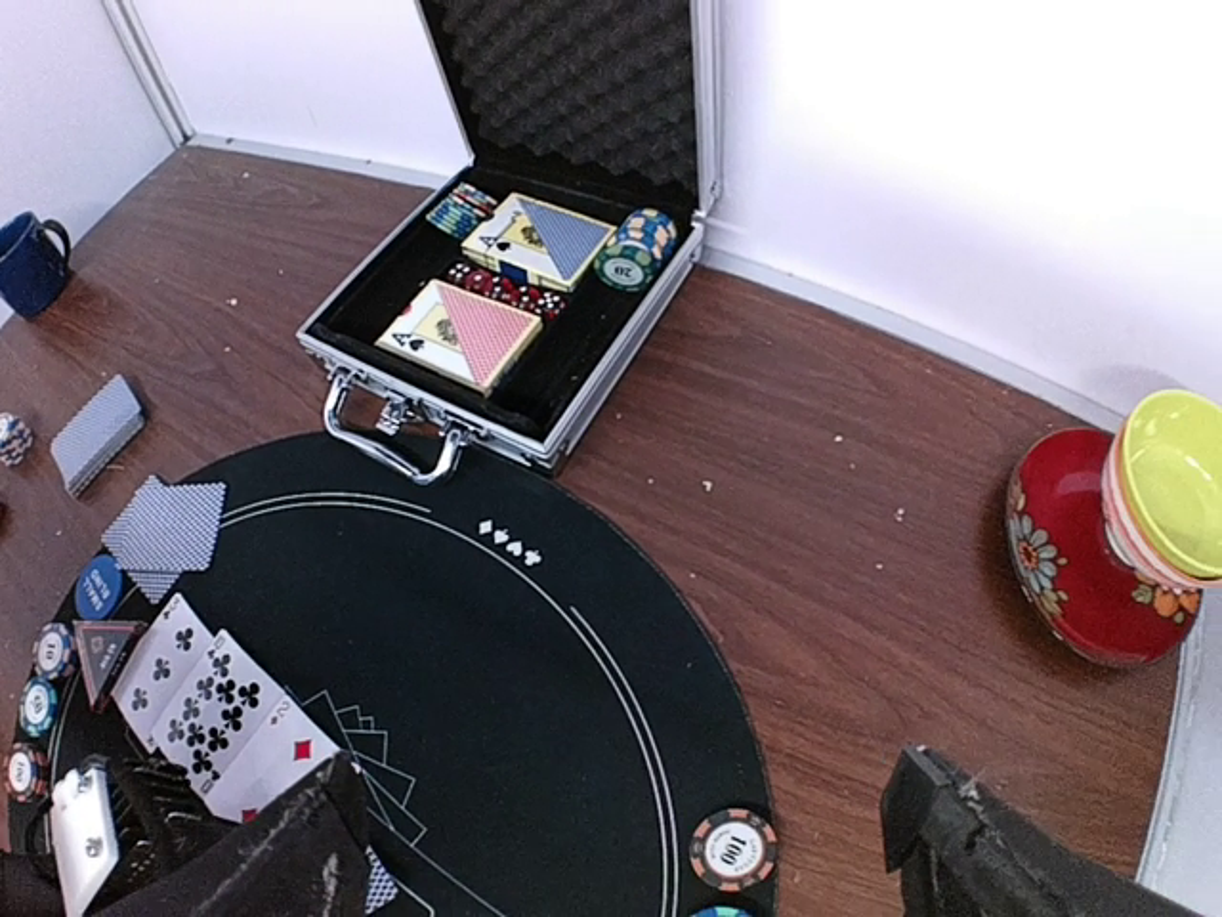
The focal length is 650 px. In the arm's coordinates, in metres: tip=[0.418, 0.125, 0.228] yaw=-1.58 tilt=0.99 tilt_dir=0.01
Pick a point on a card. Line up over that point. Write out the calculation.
Card: at (176, 640)
Going straight down, the gripper lands at: (642, 816)
Gap right in the picture ≈ -0.277 m
Gap up in the picture ≈ 0.074 m
Picture right, in the arm's axes = (cos(yaw), sin(yaw)) = (cos(-1.58), sin(-1.58)) = (-0.009, -1.000)
Picture up, in the arm's axes = (-sin(yaw), cos(yaw)) = (1.000, -0.009)
Move = gap right × picture right + gap up × picture up = -0.277 × (-0.009, -1.000) + 0.074 × (1.000, -0.009) = (0.076, 0.276) m
New position = tip + move = (0.418, 0.125) + (0.076, 0.276) = (0.494, 0.401) m
Length of the move = √(0.076² + 0.276²) = 0.286 m
Lined up to begin with (within 0.02 m)? 0.286 ≥ 0.02, so no
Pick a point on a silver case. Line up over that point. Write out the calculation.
Silver case: at (409, 405)
Going straight down, the gripper lands at: (642, 816)
Gap right in the picture ≈ -0.131 m
Gap up in the picture ≈ 0.220 m
Picture right, in the arm's axes = (cos(yaw), sin(yaw)) = (cos(-1.58), sin(-1.58)) = (-0.009, -1.000)
Picture up, in the arm's axes = (-sin(yaw), cos(yaw)) = (1.000, -0.009)
Move = gap right × picture right + gap up × picture up = -0.131 × (-0.009, -1.000) + 0.220 × (1.000, -0.009) = (0.221, 0.129) m
New position = tip + move = (0.418, 0.125) + (0.221, 0.129) = (0.639, 0.254) m
Length of the move = √(0.221² + 0.129²) = 0.256 m
Lined up to begin with (within 0.02 m)? 0.256 ≥ 0.02, so no
